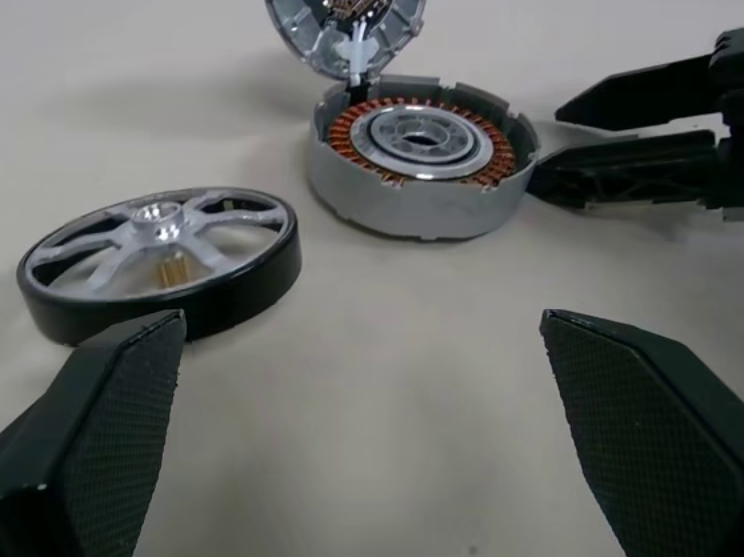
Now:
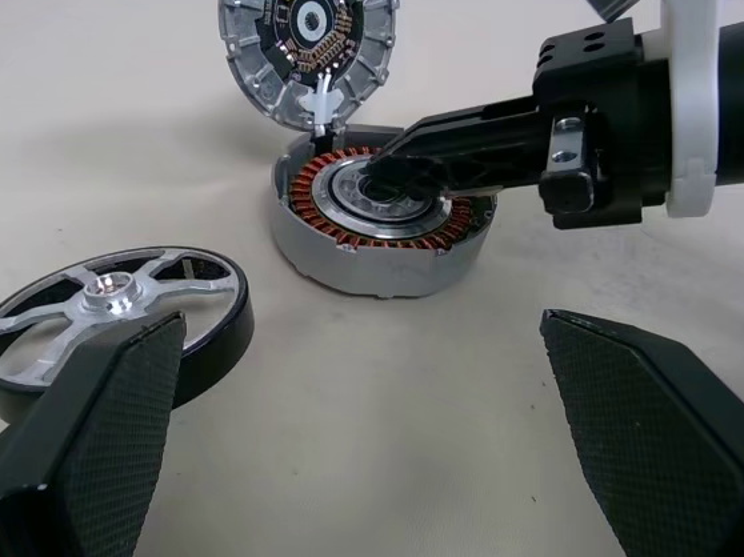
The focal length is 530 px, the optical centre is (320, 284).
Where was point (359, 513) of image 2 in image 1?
[419, 436]
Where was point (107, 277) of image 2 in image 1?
[154, 207]
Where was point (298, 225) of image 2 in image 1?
[340, 165]
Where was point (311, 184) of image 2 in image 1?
[349, 131]
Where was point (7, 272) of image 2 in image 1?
[45, 215]
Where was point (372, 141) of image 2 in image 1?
[407, 92]
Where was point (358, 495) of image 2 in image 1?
[416, 419]
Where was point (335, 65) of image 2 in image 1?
[370, 14]
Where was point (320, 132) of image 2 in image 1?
[356, 81]
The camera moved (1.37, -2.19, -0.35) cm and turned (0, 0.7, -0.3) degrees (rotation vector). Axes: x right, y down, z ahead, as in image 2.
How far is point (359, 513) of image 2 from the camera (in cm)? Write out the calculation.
In image 1: (419, 436)
Lens distortion: small
With the camera's turn undone = (419, 436) rotated by (0, -0.7, 0.3) degrees = (412, 436)
Parallax in y = 436 - 513 = -77 px
Pixels from centre = 436 - 284 = 152 px
Depth = (focal length × move down - pixels from centre × move ahead) / parallax = (530 × (-2.19) - 152 × (-0.35)) / (-77) = (-1160.7 - (-53.2)) / (-77) = -1107.5 / (-77) = 14.4 cm
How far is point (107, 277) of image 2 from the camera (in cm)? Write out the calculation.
In image 1: (154, 207)
Lens distortion: small
With the camera's turn undone = (154, 207) rotated by (0, -0.7, 0.3) degrees = (147, 206)
Parallax in y = 206 - 277 = -71 px
Pixels from centre = 206 - 284 = -78 px
Depth = (focal length × move down - pixels from centre × move ahead) / parallax = (530 × (-2.19) - (-78) × (-0.35)) / (-71) = (-1160.7 - 27.3) / (-71) = -1188 / (-71) = 16.7 cm
